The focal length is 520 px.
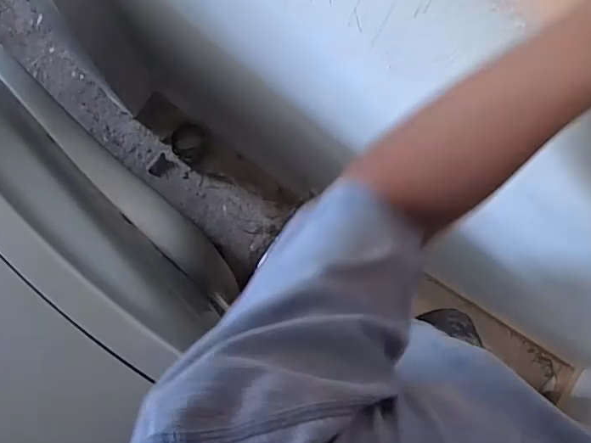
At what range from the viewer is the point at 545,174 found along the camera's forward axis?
1.705ft

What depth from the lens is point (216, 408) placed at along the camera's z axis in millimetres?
192

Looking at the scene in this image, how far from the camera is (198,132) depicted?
1.882m

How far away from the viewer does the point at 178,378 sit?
0.205 metres

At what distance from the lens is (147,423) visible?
0.623ft
